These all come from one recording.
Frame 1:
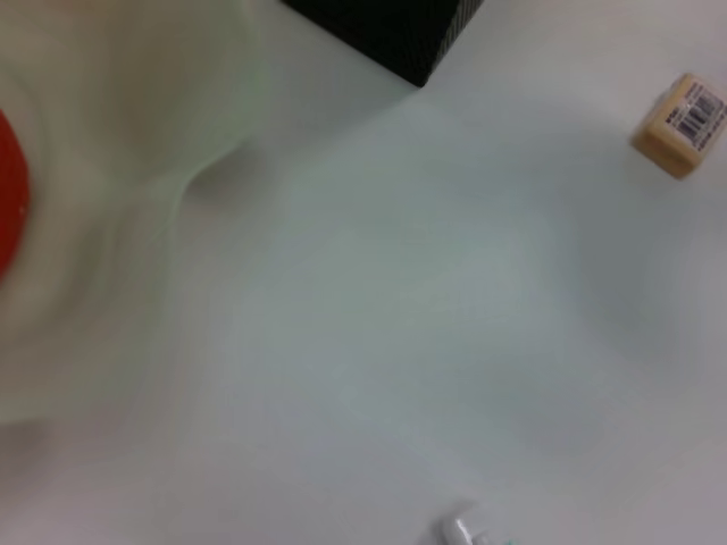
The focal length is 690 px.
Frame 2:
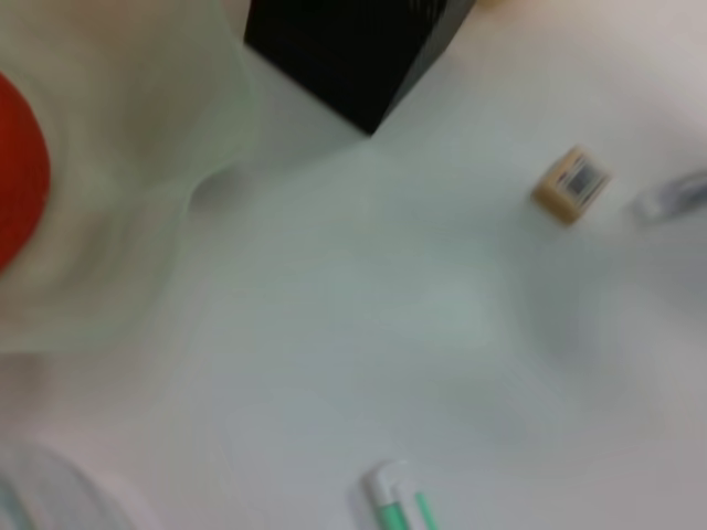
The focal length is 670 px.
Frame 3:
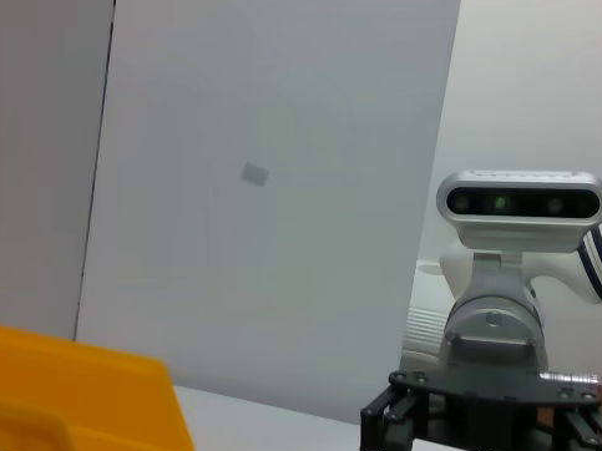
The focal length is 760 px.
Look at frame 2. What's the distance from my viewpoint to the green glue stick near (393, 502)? ~9.1 inches
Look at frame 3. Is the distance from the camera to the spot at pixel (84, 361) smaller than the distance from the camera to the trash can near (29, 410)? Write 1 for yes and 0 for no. 0
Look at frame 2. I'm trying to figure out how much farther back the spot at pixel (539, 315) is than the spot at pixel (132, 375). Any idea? ~2.0 inches
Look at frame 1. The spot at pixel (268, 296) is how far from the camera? ~8.3 inches
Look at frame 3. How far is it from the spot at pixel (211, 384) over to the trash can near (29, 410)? ~20.6 inches
